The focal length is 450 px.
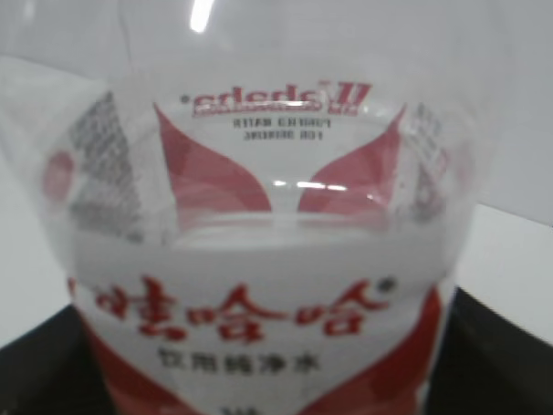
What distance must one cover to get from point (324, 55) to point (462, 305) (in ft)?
0.829

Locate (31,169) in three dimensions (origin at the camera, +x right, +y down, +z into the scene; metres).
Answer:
(-0.185, -0.029, 0.339)

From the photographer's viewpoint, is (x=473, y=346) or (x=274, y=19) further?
(x=274, y=19)

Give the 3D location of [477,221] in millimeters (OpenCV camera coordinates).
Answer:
(127, 8, 286)

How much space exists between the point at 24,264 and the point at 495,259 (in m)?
0.271

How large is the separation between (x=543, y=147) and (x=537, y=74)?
43mm

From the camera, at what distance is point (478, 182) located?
290 mm

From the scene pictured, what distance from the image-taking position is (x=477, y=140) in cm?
27.9

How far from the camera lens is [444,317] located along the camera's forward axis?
0.089 metres

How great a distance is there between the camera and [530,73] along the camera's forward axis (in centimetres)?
24.1

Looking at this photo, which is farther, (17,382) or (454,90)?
(454,90)

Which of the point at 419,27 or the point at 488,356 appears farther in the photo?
the point at 419,27

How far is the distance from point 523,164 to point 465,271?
7.6cm

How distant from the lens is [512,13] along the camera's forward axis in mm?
232

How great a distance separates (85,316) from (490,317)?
77 millimetres

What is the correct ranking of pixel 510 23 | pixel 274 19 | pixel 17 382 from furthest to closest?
pixel 274 19 > pixel 510 23 > pixel 17 382

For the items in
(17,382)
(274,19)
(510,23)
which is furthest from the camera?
(274,19)

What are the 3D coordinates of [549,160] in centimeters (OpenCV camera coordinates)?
(15.7, -2.7, 25.9)

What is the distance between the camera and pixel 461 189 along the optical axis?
29.7 cm

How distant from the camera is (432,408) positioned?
0.318ft

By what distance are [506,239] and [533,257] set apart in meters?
0.018

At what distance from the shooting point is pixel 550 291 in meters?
0.239

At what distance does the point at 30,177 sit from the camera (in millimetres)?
333
